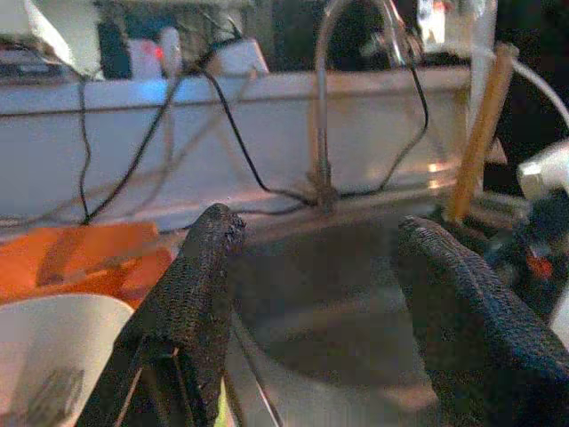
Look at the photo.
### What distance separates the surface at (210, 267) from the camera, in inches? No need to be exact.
That's 3 in.

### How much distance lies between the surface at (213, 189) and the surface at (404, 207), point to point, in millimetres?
Around 335 mm.

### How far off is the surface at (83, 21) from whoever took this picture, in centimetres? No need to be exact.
It's 52 cm away.

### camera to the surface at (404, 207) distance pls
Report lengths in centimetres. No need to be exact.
I'd estimate 64 cm.

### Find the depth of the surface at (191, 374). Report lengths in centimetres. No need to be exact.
The depth is 6 cm.

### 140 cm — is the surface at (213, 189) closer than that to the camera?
Yes.

